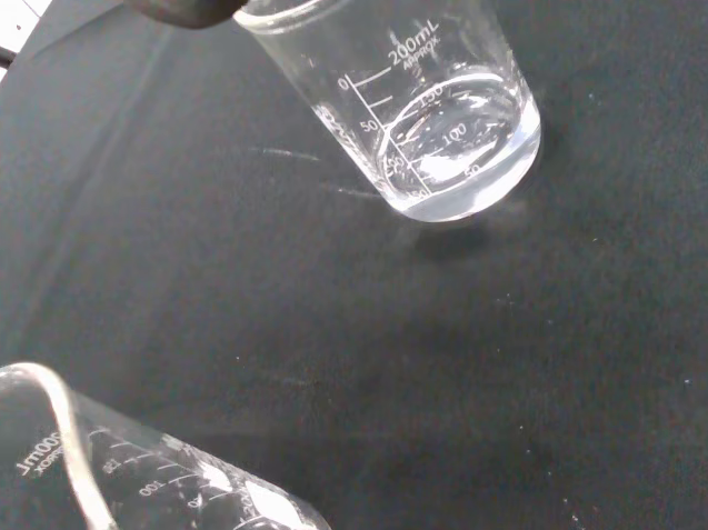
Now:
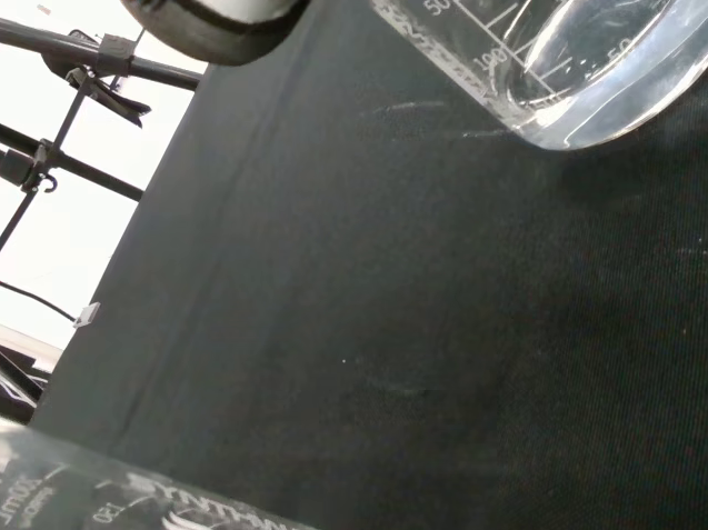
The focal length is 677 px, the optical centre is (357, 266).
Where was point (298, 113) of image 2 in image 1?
[159, 129]
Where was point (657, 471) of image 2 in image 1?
[482, 431]
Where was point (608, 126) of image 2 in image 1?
[451, 211]
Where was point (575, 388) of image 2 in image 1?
[431, 382]
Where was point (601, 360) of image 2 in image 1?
[448, 365]
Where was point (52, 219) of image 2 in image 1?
out of view
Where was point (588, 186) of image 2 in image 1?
[437, 249]
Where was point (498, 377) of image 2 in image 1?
[376, 374]
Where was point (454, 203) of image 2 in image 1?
[333, 244]
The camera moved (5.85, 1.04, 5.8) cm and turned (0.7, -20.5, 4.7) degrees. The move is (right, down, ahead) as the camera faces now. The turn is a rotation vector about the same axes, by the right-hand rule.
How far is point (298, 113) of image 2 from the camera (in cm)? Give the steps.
Same point in image 1: (159, 129)
Lens distortion: small
Corrected for the turn = (159, 129) rotated by (-0.7, 20.5, -4.7) degrees = (397, 149)
Parallax in x = 397 - 298 = 99 px
Pixels from centre = 397 - 357 = 40 px
Depth = (focal length * move right - pixels from centre * move ahead) / parallax = (677 * 5.85 - 40 * 5.8) / 99 = (3960.45 - 232) / 99 = 3728.45 / 99 = 37.7 cm
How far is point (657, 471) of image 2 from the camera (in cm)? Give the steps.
Same point in image 1: (482, 431)
Lens distortion: small
Corrected for the turn = (482, 431) rotated by (-0.7, 20.5, -4.7) degrees = (781, 442)
Parallax in x = 781 - 657 = 124 px
Pixels from centre = 781 - 357 = 424 px
Depth = (focal length * move right - pixels from centre * move ahead) / parallax = (677 * 5.85 - 424 * 5.8) / 124 = (3960.45 - 2459.2) / 124 = 1501.25 / 124 = 12.1 cm
